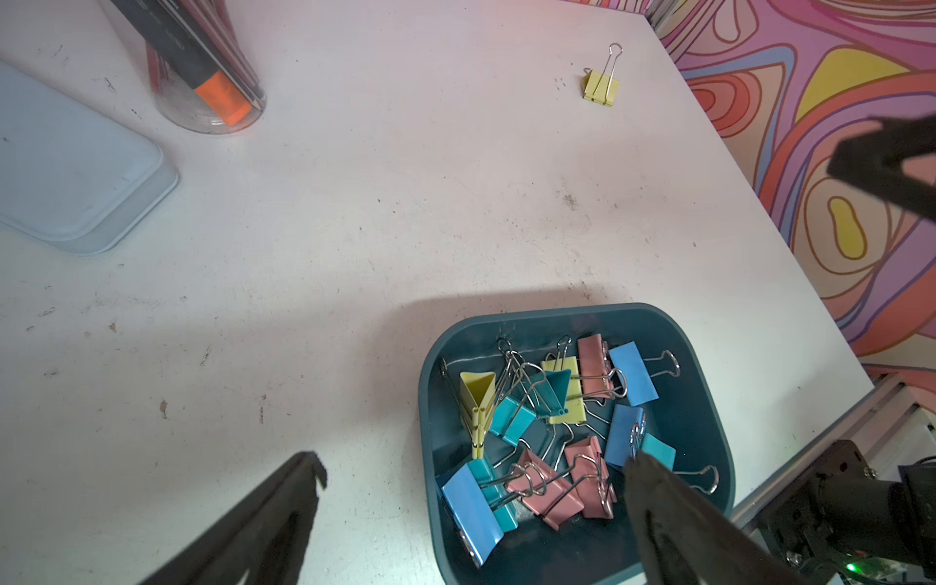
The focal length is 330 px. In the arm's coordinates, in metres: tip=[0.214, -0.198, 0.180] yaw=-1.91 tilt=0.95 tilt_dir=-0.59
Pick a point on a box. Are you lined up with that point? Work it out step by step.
Box: pixel (476, 460)
Spot straight below the gripper: (395, 460)
Offset right in the picture ≈ 0.052 m
Offset up in the picture ≈ 0.000 m
Picture right, in the arm's axes = (cos(yaw), sin(yaw)) = (cos(-1.91), sin(-1.91)) = (-0.333, -0.943)
Picture up, in the arm's axes = (-sin(yaw), cos(yaw)) = (0.943, -0.333)
Move = offset right * picture right + offset up * picture up = 0.052 * (-0.333, -0.943) + 0.000 * (0.943, -0.333) = (-0.017, -0.049) m
Target = tip + move = (0.214, -0.198) + (-0.017, -0.049) = (0.197, -0.247) m
Length of the move = sqrt((-0.017)^2 + (-0.049)^2) = 0.052 m
Lined up (within 0.02 m)? 0.052 >= 0.02, so no
